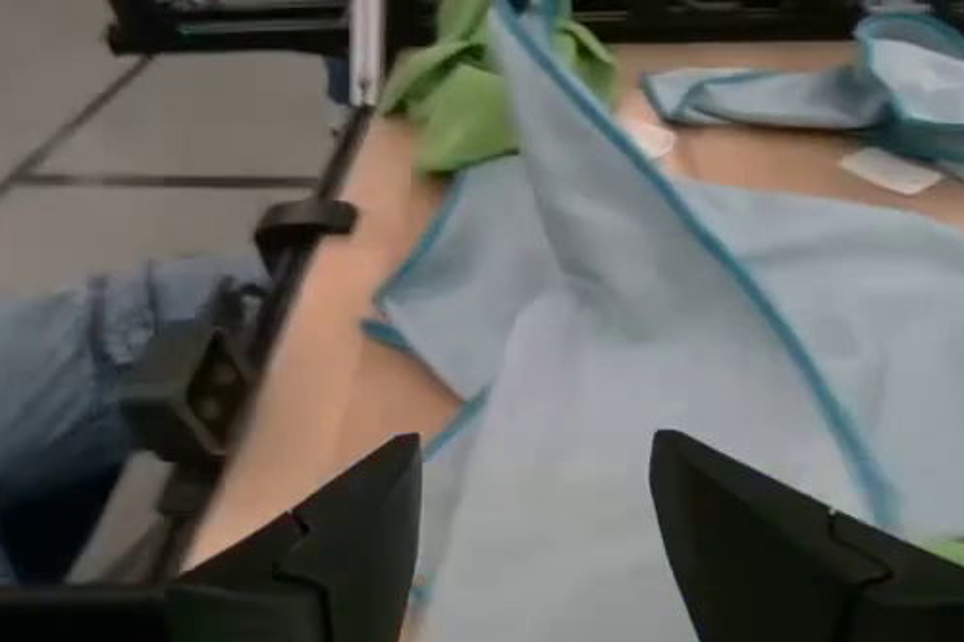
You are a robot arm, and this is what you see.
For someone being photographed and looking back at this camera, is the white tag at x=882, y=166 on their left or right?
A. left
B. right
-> A
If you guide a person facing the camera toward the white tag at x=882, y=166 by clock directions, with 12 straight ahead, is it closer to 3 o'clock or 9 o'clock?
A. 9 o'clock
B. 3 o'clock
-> A
